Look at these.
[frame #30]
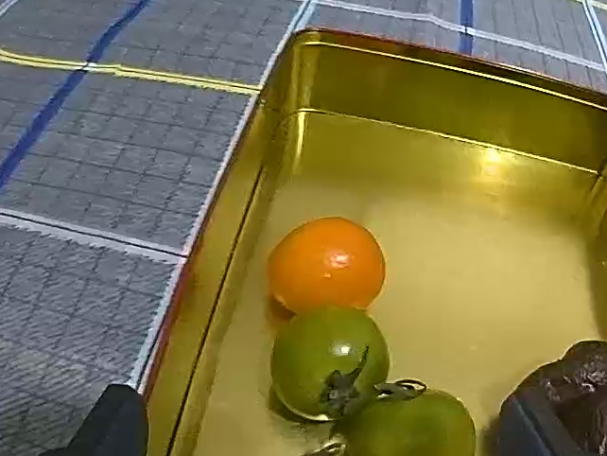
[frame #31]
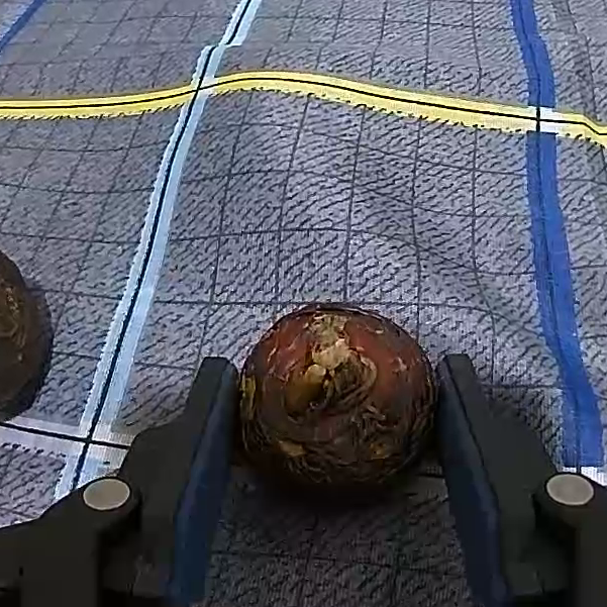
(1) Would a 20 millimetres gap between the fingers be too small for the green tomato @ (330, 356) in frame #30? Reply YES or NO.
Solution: YES.
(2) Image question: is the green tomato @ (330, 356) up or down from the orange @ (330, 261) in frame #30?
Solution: down
